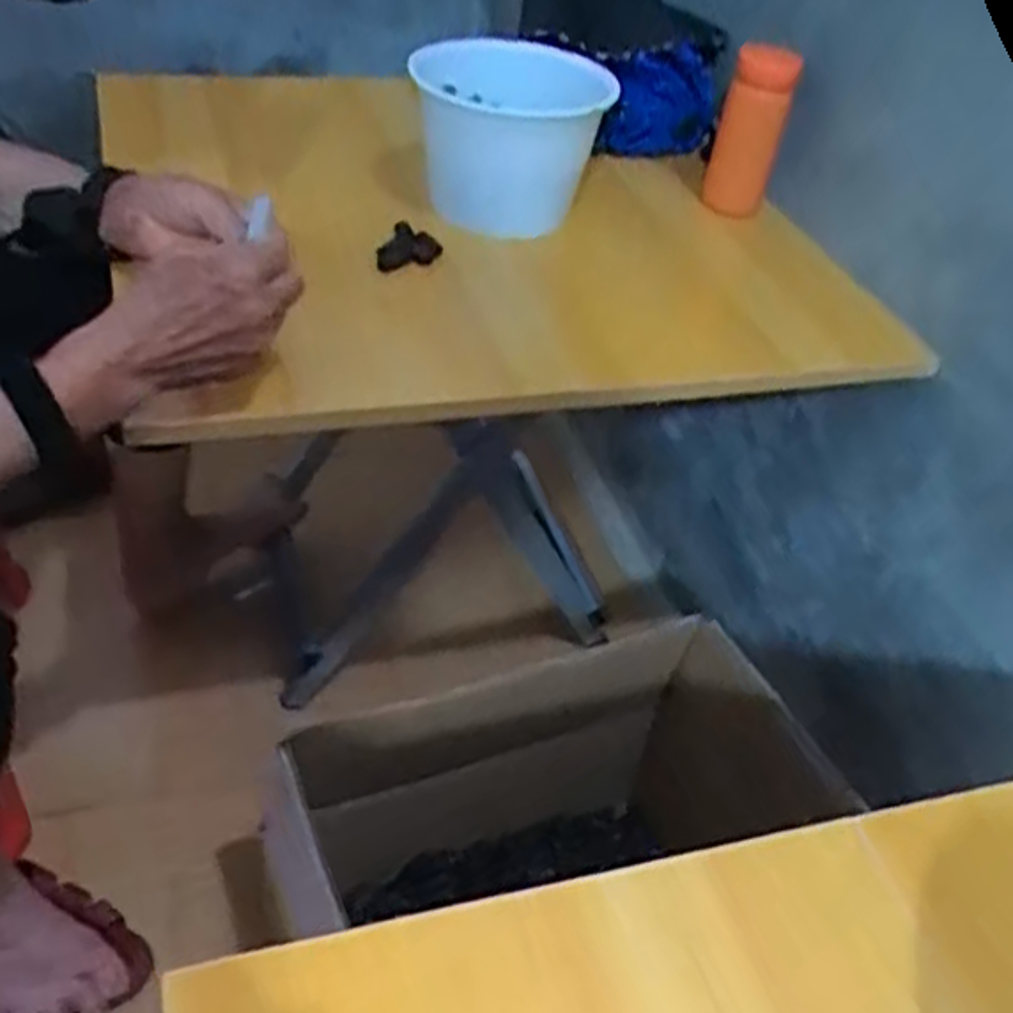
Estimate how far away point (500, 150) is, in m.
0.876
